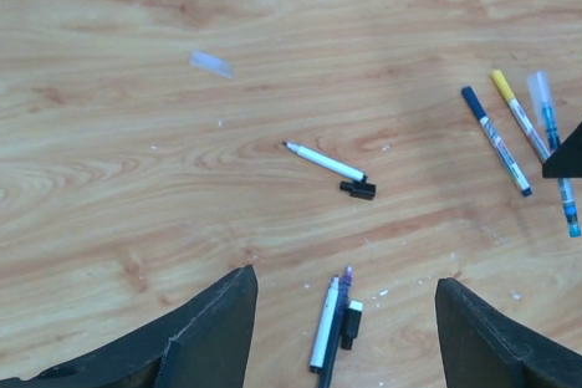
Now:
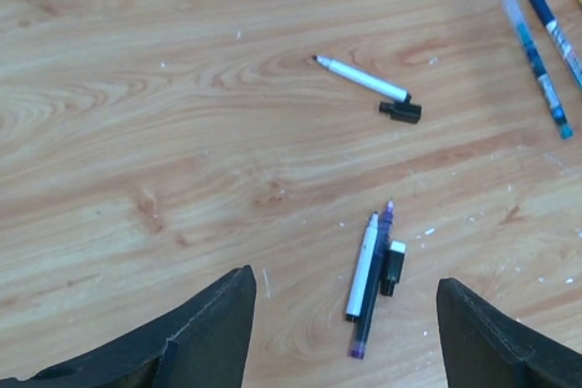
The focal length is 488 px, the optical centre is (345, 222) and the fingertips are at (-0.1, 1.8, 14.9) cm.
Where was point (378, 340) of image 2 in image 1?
out of view
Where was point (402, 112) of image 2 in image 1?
[359, 190]
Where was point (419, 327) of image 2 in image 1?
[376, 378]
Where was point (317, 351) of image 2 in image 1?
out of view
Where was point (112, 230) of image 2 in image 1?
[101, 290]
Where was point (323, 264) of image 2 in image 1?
[290, 321]
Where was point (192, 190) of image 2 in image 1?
[174, 255]
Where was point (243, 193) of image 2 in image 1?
[220, 258]
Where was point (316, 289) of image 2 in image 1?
[283, 343]
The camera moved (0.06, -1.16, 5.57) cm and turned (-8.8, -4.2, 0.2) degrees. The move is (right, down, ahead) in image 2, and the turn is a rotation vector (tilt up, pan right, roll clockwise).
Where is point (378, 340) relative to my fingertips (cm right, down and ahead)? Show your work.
Match in image 1: out of view, so can't triangulate
Depth ~ 35.5 cm
Right of the camera = (x - centre x) * depth / focal length = (378 - 345) * 35.5 / 488 = 2.4 cm
Down from the camera = (y - centre y) * depth / focal length = (340 - 222) * 35.5 / 488 = 8.6 cm
Offset = (right, down, depth) - fingertips = (2.4, 8.6, 35.5) - (-0.1, 1.8, 14.9) = (2.5, 6.8, 20.6) cm
Between the fingers? no
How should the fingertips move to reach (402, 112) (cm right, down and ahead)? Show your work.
Match in image 1: (359, 190)
Lens distortion: small
Without the rotation = (359, 190) rotated by (8.8, 4.2, -0.2) degrees = (395, 113)
Disparity in x = 395 - 402 = -7 px, too small to triangulate
Depth ~ 39.1 cm
Right of the camera = (x - centre x) * depth / focal length = (402 - 345) * 39.1 / 488 = 4.6 cm
Down from the camera = (y - centre y) * depth / focal length = (112 - 222) * 39.1 / 488 = -8.8 cm
Offset = (right, down, depth) - fingertips = (4.6, -8.8, 39.1) - (-0.1, 1.8, 14.9) = (4.7, -10.6, 24.2) cm
Between the fingers? no
